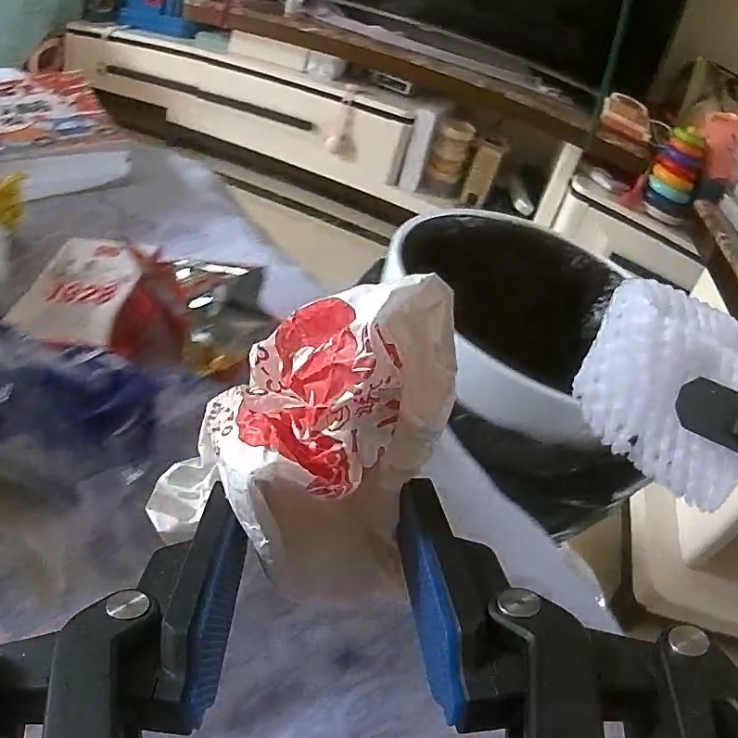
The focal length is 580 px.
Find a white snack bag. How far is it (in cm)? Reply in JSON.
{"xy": [311, 451], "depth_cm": 10.2}
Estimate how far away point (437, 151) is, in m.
1.304
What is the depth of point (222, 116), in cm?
141.3
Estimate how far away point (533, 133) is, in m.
1.364
